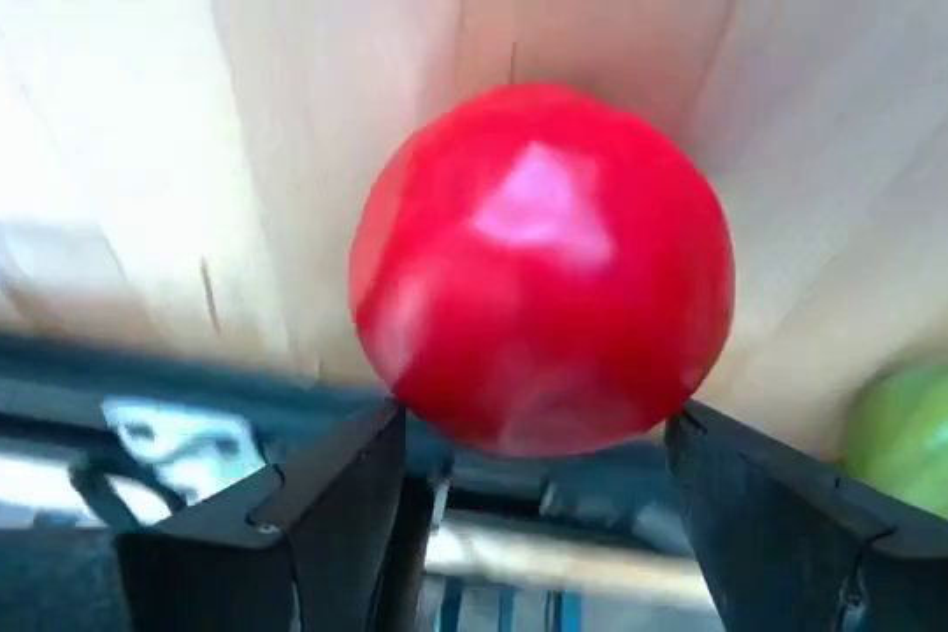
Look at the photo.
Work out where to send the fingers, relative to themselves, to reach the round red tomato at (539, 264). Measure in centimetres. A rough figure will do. left by 0, then up by 3, then back by 1
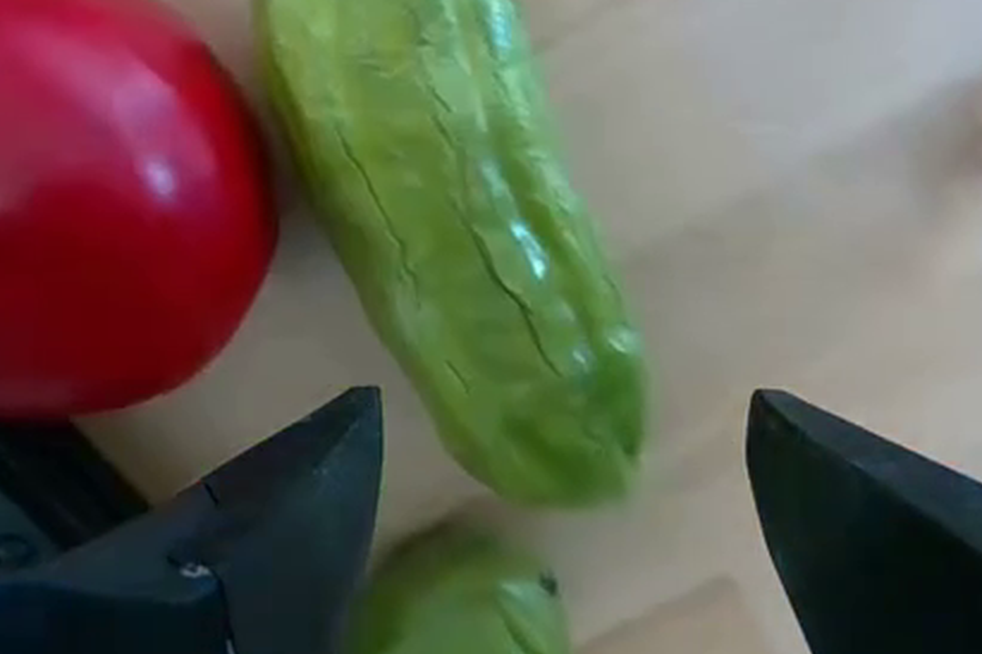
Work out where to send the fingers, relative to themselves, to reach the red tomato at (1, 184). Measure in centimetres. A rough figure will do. left by 7, then up by 3, then forward by 0
